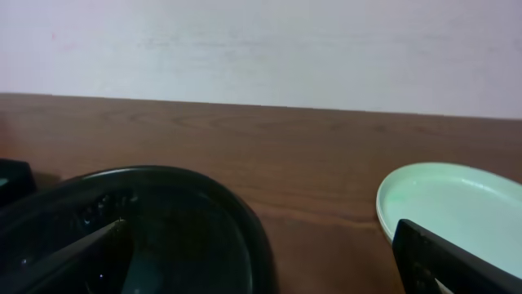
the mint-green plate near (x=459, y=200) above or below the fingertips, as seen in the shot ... above
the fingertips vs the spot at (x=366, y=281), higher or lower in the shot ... higher
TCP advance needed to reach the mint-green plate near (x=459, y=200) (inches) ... 7.7
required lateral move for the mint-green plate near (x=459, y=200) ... right
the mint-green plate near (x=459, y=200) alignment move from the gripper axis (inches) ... 9.7 to the right, 4.8 down
